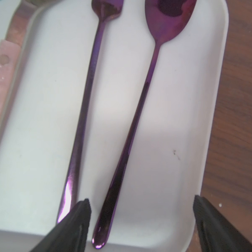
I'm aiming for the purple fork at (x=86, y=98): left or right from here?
Left.

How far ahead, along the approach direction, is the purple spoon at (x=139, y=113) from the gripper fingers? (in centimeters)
4.2 cm.

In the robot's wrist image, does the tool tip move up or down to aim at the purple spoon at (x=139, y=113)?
Up.

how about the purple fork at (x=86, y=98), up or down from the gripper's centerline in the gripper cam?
Up.

